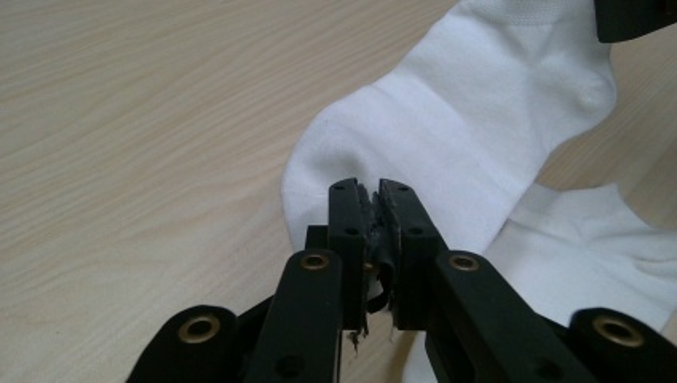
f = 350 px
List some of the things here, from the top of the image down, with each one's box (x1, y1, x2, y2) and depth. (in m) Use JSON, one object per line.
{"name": "white sock", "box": [283, 0, 615, 252], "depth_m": 0.152}
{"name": "white sock", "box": [402, 185, 677, 383], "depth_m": 0.178}

